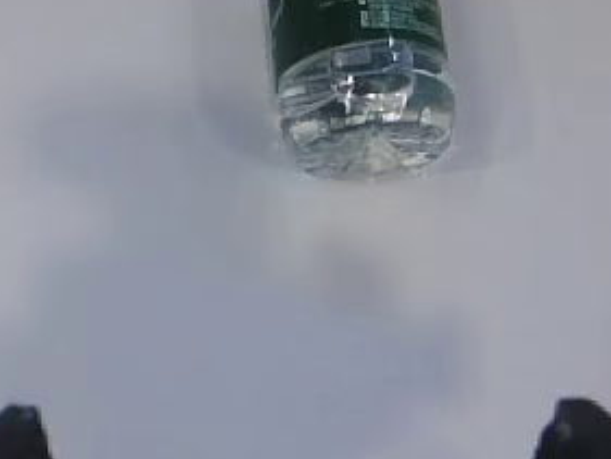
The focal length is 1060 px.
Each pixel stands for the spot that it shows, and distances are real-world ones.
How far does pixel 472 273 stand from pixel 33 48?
0.600ft

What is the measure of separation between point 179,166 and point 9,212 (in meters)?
0.06

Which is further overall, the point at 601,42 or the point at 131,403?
the point at 601,42

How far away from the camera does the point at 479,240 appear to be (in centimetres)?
37.9

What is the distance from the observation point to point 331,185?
0.39 m

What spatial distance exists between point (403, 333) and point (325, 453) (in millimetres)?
49

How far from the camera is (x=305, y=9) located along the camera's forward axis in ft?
1.14

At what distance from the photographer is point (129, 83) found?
396 mm

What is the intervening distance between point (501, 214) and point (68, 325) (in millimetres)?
157

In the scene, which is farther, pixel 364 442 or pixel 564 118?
pixel 564 118

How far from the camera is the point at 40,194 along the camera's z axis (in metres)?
0.38

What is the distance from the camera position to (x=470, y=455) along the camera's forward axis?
35.6 centimetres

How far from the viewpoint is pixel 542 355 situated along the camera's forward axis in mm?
366

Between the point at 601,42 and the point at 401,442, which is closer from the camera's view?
the point at 401,442

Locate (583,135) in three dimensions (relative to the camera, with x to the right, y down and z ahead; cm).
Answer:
(10.2, -3.4, 39.1)

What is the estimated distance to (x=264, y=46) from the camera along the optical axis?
0.40 m

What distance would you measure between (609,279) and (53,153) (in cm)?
20.4

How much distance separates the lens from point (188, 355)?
36.5 cm

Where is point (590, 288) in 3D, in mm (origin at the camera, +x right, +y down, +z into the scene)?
(99, 20, 374)

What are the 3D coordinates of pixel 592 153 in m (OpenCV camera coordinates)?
(0.104, -0.028, 0.389)

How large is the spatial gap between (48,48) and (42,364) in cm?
12.0
